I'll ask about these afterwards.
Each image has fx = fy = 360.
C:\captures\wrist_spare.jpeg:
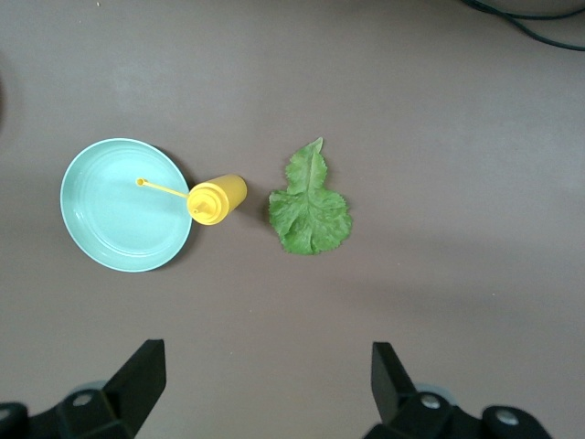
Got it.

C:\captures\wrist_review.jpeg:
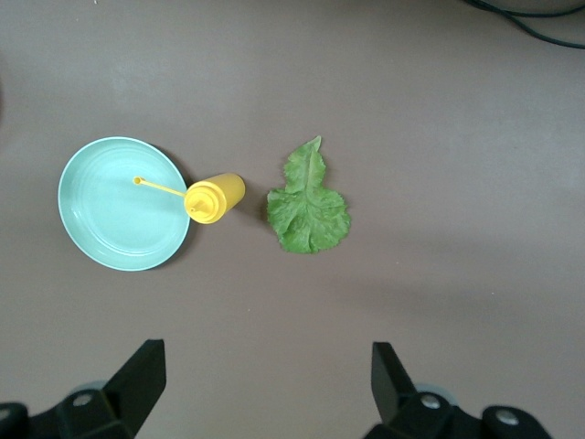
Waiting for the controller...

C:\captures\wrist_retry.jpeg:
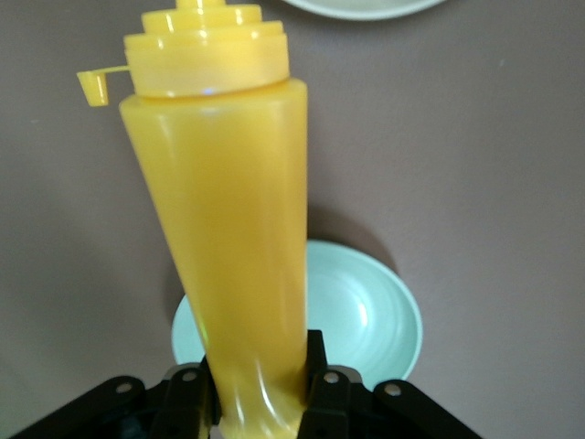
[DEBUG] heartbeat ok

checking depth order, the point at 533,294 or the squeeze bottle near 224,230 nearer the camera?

the squeeze bottle near 224,230

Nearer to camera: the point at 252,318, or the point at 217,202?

the point at 217,202

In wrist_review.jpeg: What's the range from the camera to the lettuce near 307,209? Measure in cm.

52.0 centimeters

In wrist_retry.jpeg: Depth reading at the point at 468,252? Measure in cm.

28.6 centimeters

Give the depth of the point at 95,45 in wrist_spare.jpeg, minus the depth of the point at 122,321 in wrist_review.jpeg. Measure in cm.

-8.3 centimeters

